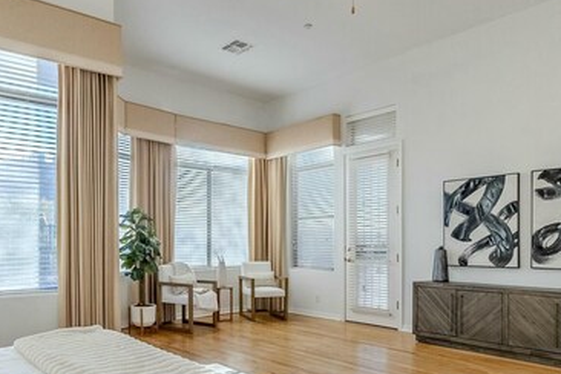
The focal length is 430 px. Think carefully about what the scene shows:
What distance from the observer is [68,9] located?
3482mm

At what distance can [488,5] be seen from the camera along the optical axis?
4.98 metres

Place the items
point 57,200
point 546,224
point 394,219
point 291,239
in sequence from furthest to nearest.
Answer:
point 291,239
point 394,219
point 546,224
point 57,200

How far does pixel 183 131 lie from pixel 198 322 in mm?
2722

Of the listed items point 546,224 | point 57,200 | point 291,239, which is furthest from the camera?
point 291,239

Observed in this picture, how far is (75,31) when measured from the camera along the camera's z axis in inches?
138

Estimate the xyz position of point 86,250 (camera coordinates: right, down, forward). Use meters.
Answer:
(-1.69, 0.55, 3.46)

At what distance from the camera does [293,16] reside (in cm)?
482

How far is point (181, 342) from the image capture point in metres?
4.61

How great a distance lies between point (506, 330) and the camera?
14.8ft

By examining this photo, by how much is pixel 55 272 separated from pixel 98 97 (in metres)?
1.60

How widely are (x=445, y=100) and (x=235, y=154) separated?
2.96m

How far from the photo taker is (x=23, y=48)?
10.5ft

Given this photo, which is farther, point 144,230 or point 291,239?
point 291,239

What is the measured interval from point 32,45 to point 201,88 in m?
3.46

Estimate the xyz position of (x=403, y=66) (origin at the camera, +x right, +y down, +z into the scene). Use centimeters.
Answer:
(148, -148, 597)

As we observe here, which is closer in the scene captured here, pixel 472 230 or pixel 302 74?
pixel 472 230

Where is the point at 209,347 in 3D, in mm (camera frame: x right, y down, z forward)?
(-784, 1749, 4437)

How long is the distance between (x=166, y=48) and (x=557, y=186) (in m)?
4.45

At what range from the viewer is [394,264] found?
5.79 meters

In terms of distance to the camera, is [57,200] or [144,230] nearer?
[57,200]

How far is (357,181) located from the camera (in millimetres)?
6330

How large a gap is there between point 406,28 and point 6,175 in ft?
14.6
